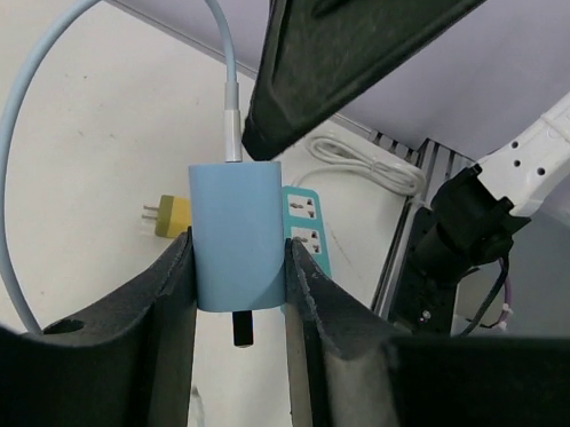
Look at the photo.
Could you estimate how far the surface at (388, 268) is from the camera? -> 55.9 cm
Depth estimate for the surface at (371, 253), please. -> 56.3 cm
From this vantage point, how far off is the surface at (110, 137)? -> 54.4 cm
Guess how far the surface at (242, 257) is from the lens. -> 12.7 cm
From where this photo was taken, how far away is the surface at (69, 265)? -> 42.1 cm
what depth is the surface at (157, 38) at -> 72.0 cm
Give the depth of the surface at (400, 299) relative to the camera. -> 51.5 cm
